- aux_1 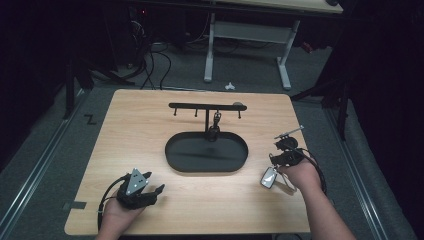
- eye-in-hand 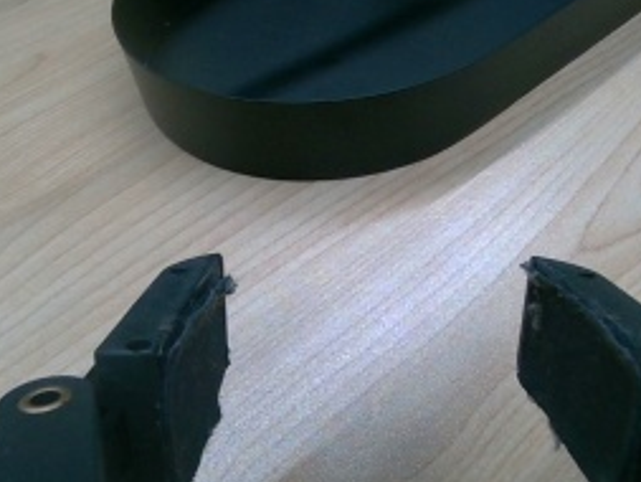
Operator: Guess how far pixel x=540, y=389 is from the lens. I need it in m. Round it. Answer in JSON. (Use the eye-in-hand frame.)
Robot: {"estimate_m": 0.09}
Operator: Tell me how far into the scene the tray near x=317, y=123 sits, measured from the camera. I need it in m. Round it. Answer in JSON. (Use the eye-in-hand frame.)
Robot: {"estimate_m": 0.16}
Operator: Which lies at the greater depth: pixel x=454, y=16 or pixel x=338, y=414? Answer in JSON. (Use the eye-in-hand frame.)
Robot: {"estimate": "pixel x=454, y=16"}
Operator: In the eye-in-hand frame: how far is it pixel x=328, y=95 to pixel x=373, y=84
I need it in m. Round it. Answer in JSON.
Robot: {"estimate_m": 0.02}
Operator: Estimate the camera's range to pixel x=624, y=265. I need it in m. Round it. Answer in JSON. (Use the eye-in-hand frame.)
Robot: {"estimate_m": 0.15}
